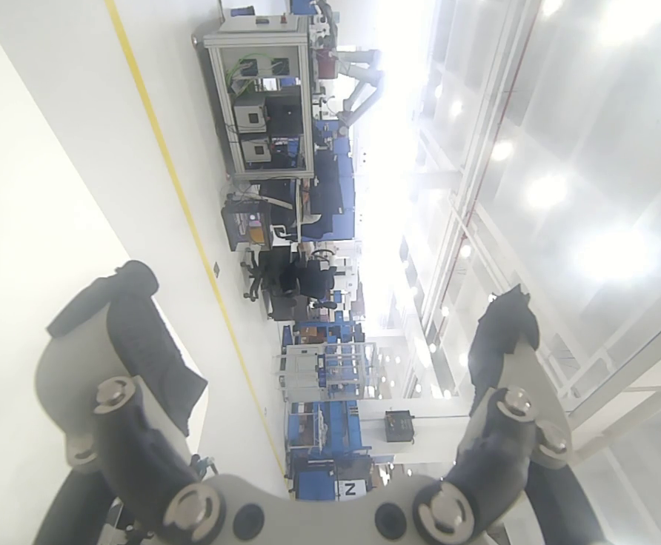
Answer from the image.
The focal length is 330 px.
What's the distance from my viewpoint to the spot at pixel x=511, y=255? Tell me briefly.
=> From the viewpoint of this photo, the spot at pixel x=511, y=255 is 528.5 cm away.
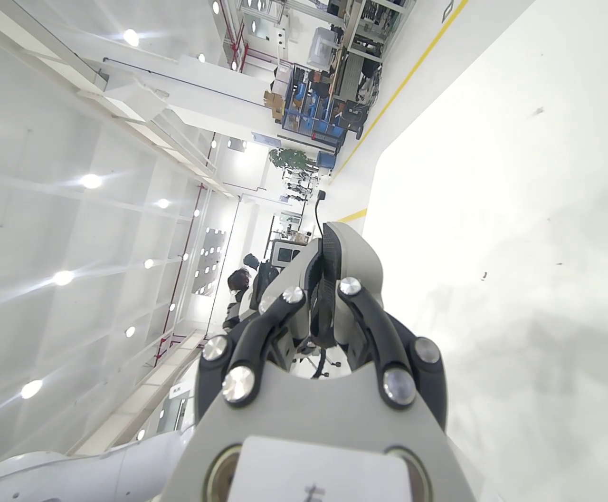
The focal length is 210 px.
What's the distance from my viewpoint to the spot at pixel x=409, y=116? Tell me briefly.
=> From the viewpoint of this photo, the spot at pixel x=409, y=116 is 209.6 cm away.
